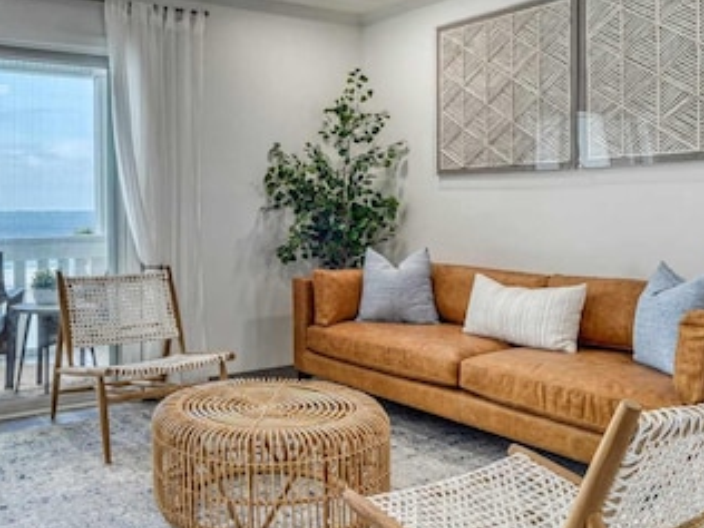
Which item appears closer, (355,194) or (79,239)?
(79,239)

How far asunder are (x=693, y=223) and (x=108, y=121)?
10.0ft

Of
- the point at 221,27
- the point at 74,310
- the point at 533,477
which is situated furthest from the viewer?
the point at 221,27

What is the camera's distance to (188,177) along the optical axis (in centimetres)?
408

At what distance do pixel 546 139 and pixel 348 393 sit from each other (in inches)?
76.4

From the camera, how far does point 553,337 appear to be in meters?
3.46

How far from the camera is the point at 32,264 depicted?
3.70 meters

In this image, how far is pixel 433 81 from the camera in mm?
4557

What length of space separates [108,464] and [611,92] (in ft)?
9.82

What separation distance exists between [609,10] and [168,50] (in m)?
2.35

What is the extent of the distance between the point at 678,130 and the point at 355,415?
6.77 ft

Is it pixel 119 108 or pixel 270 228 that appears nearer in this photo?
pixel 119 108

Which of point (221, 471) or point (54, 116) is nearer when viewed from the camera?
point (221, 471)

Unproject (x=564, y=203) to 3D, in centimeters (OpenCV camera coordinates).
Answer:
(109, -33, 396)

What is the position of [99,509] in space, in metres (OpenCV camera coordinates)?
(-0.97, 0.93, 2.60)

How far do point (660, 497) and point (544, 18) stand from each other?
121 inches

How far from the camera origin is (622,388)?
111 inches

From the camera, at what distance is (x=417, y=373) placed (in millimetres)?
3511

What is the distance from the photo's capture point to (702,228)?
3.46m

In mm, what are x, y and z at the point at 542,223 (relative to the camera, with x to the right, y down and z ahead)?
(1009, -232, 4073)

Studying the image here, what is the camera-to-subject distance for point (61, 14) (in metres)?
3.62

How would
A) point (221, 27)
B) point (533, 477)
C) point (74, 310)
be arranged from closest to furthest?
point (533, 477) < point (74, 310) < point (221, 27)

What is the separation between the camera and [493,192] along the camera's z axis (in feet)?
14.1
